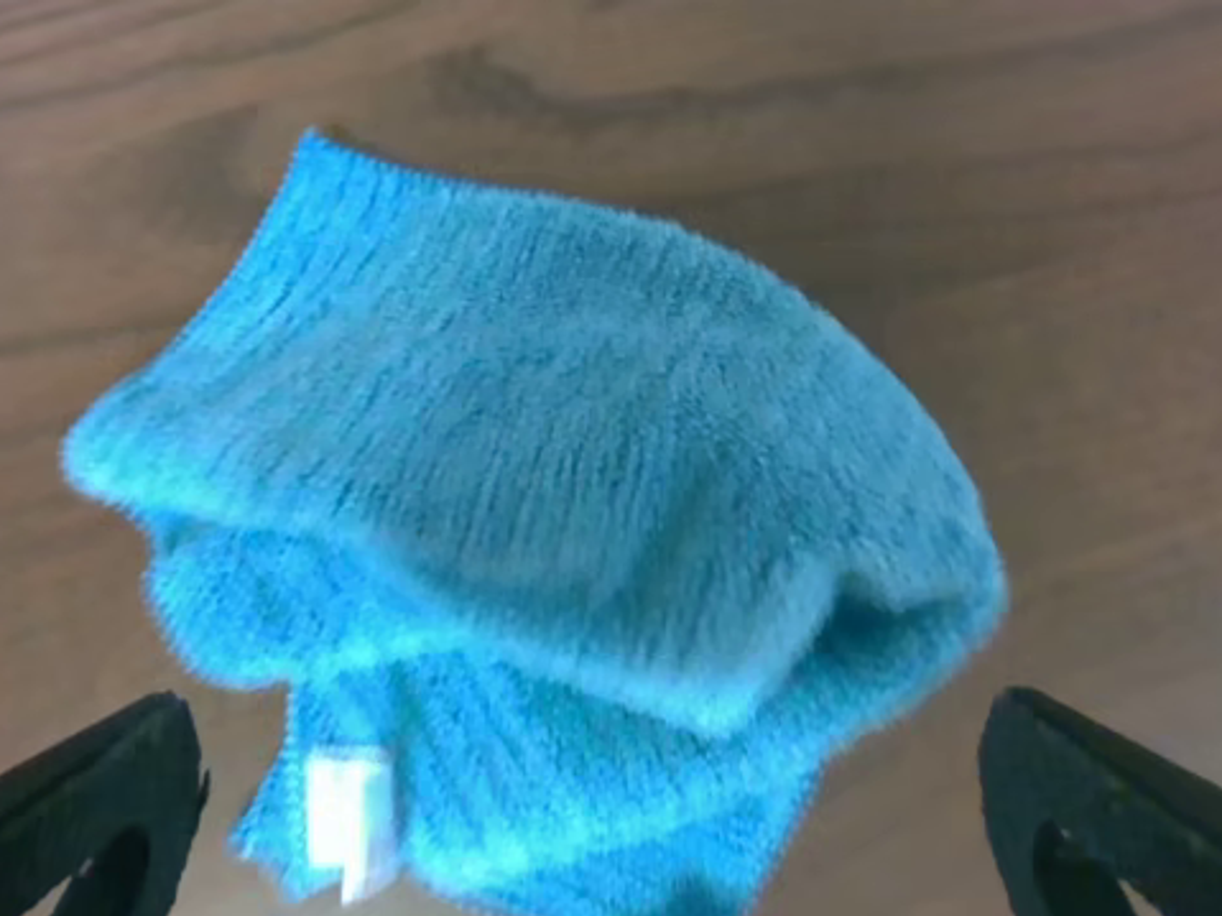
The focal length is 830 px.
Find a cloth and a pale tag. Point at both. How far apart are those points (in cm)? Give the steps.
Cloth: pixel (626, 539), depth ≈ 14.7 cm
Pale tag: pixel (348, 774), depth ≈ 16.1 cm
Difference across the image ≈ 7.2 cm
Depth difference = 16.1 − 14.7 = 1.4 cm
Total distance = √(difference across the image² + depth difference²) = √(7.2² + 1.4²) = 7.3 cm
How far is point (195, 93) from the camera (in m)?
0.208
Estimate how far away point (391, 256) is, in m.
0.195
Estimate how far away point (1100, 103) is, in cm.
20.6
